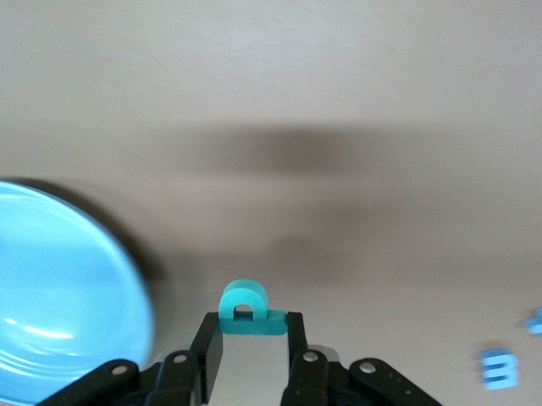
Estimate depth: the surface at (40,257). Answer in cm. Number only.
24.8
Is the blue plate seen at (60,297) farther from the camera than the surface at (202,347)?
Yes
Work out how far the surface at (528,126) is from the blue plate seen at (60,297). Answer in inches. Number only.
14.1
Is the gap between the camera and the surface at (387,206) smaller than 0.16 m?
No
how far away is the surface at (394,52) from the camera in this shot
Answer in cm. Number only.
19.7
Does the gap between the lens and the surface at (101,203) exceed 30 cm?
No
